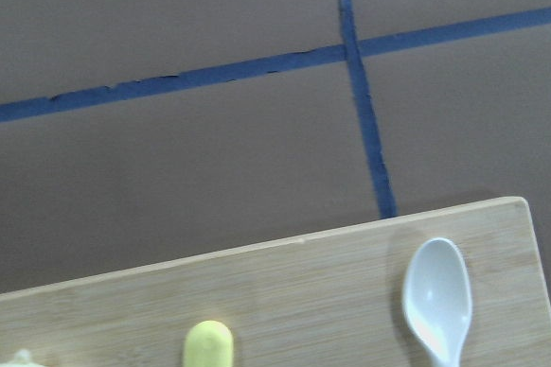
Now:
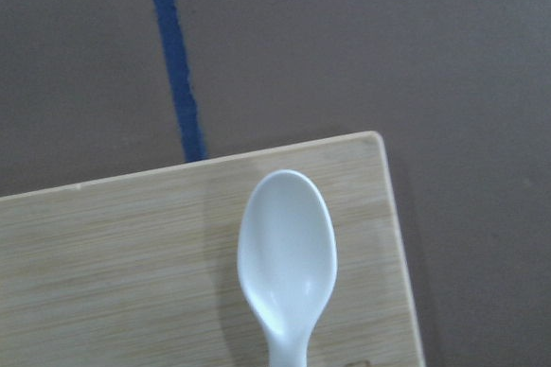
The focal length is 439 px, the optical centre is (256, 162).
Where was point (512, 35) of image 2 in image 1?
out of view
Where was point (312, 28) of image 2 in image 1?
[472, 116]
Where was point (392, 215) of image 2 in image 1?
[540, 265]
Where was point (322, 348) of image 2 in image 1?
[490, 366]
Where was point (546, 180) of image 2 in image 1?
out of view
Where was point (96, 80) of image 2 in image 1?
[309, 152]
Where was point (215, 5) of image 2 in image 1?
[398, 95]
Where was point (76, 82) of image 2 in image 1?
[294, 153]
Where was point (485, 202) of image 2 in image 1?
out of view
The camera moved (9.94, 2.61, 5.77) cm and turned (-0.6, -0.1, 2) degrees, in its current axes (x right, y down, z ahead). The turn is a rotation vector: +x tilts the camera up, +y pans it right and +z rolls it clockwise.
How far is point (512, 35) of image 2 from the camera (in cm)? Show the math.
Same point in image 1: out of view, so can't triangulate
Estimated depth ≈ 20.2 cm
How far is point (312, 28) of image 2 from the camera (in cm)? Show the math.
Same point in image 1: (472, 116)
Lens distortion: small
Corrected for the turn = (472, 116) rotated by (0.6, 0.1, -2) degrees = (471, 104)
Disparity in x = 471 − 312 = 159 px
Pixels from centre = 471 − 256 = 215 px
Depth = (focal length × move right − pixels from centre × move ahead) / disparity = (439 × 9.94 − 215 × 5.77) / 159 = (4363.66 − 1240.55) / 159 = 3123.11 / 159 = 19.6 cm
